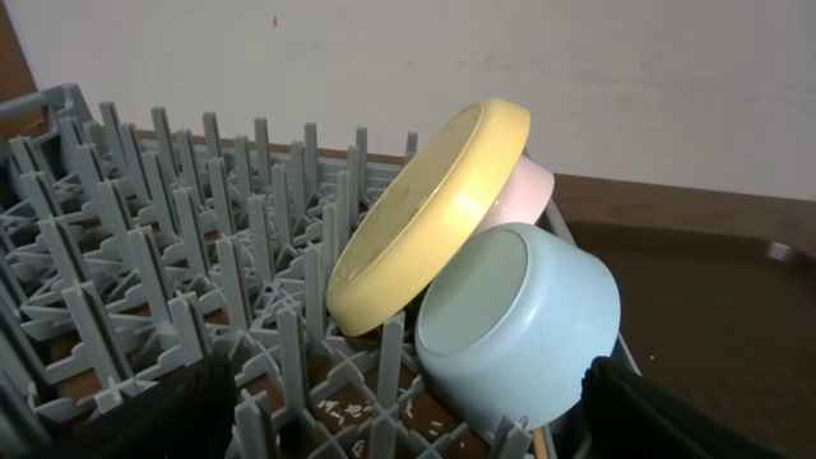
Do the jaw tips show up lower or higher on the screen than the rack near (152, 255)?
The jaw tips are lower in the photo.
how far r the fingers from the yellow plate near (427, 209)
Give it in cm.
roughly 10.9 cm
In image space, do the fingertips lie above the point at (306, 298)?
No.
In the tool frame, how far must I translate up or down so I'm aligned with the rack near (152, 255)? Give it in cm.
Move the gripper 5.5 cm down.
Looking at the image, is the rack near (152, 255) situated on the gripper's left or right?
Left, judging by the image.
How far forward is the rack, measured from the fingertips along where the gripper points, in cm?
It's 15.3 cm.
